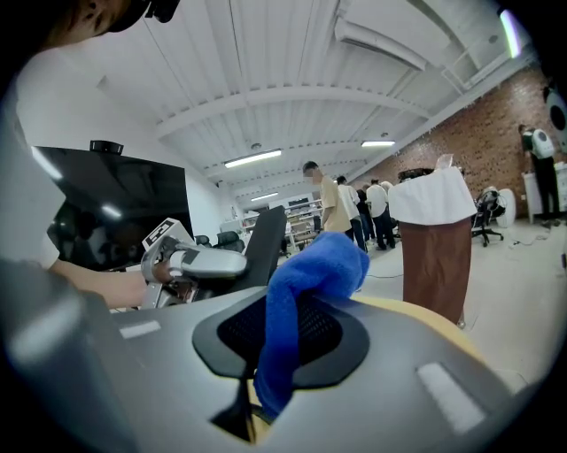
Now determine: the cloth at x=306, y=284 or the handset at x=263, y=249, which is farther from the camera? The handset.
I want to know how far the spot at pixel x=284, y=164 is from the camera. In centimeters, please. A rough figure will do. 398 cm.
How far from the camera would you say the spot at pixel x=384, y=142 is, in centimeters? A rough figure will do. 280 cm.
